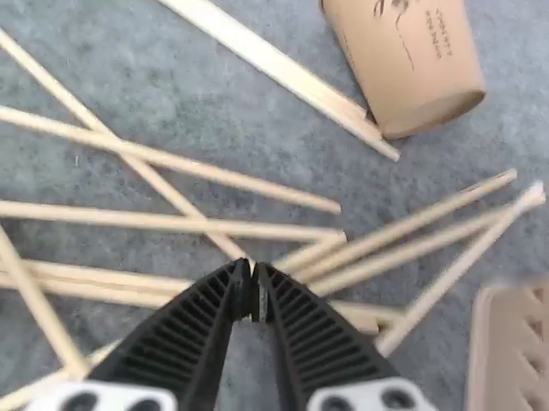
<question>For this image, is pixel (56, 318) less than 6 centimetres away from the camera?
(A) No
(B) Yes</question>
<answer>A</answer>
<question>Which is further into the scene, pixel (250, 49) or pixel (294, 241)?
(A) pixel (294, 241)
(B) pixel (250, 49)</question>
<answer>B</answer>
<question>Report the depth value at pixel (441, 270).
(A) 19 centimetres
(B) 14 centimetres
(C) 10 centimetres
(D) 28 centimetres</question>
<answer>A</answer>
<question>does the camera sit more than 10 centimetres from pixel (118, 79)
(A) No
(B) Yes</question>
<answer>B</answer>
<question>Taking depth into account, what's the distance between pixel (56, 318) and pixel (533, 298)?
(A) 19 centimetres
(B) 42 centimetres
(C) 90 centimetres</question>
<answer>A</answer>
<question>what's the real distance pixel (294, 241) to pixel (118, 79)
(A) 25 centimetres
(B) 12 centimetres</question>
<answer>B</answer>
<question>How far does pixel (232, 386) lie from the point of view of this shot?
(A) 103 centimetres
(B) 29 centimetres
(C) 55 centimetres
(D) 15 centimetres</question>
<answer>D</answer>
<question>Give me the depth of pixel (533, 298).
(A) 9 centimetres
(B) 16 centimetres
(C) 29 centimetres</question>
<answer>B</answer>
